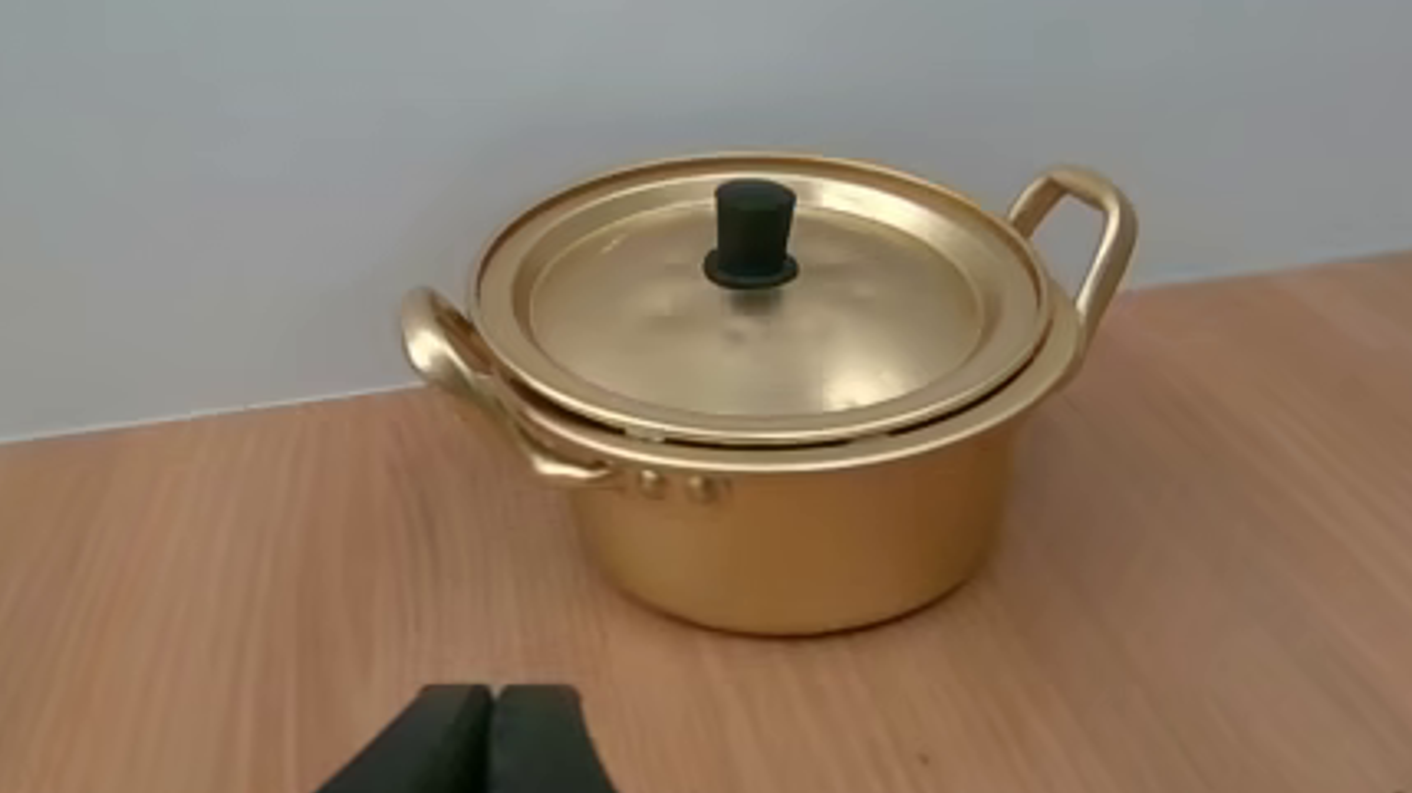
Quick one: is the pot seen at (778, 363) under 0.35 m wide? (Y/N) Y.
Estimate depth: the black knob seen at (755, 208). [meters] 0.35 m.
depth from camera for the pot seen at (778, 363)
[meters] 0.34 m.
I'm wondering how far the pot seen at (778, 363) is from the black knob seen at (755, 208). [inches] 2 in.
